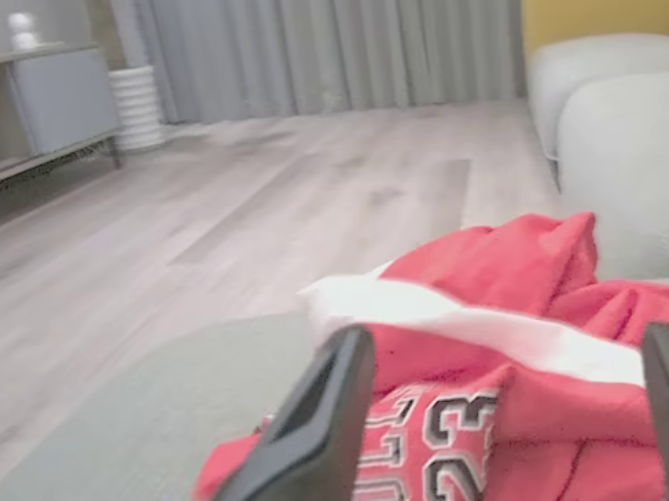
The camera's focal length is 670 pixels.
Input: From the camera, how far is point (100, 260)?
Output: Around 1908mm.
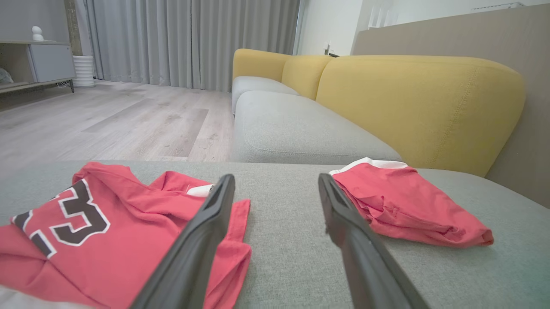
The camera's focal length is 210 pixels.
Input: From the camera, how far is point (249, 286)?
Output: Around 180mm.
